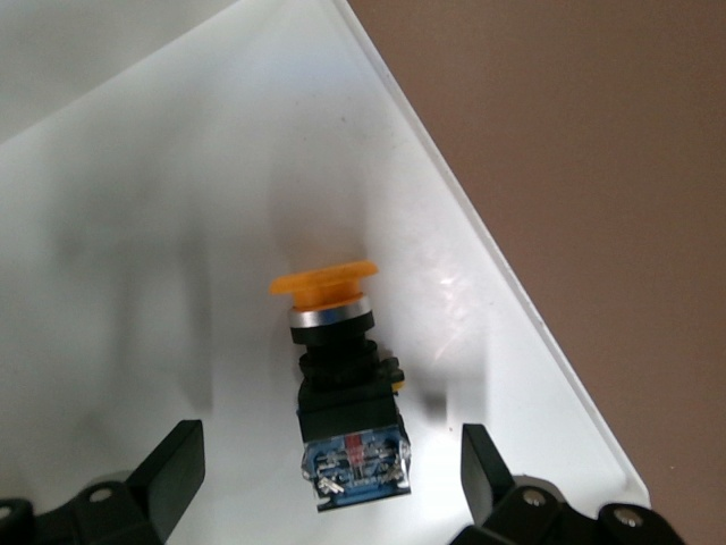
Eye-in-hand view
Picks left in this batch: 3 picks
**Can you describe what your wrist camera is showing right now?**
A push-button switch with a mushroom-shaped orange head, a black body and a clear bluish block at its base is lying in a white container. My two black gripper fingers reach in from the bottom of the view, one on either side. Beyond the container's edge there is a plain brown surface.

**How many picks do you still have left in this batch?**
I have 3 picks left in this batch.

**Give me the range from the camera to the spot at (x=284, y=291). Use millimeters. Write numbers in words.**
One hundred fifty-two millimetres

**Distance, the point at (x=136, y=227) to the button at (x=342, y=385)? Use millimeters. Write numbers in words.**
One hundred six millimetres

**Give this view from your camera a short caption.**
An orange-topped push-button switch lies in a white container near a robot's open gripper.

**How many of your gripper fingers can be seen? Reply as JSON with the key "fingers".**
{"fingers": 2}

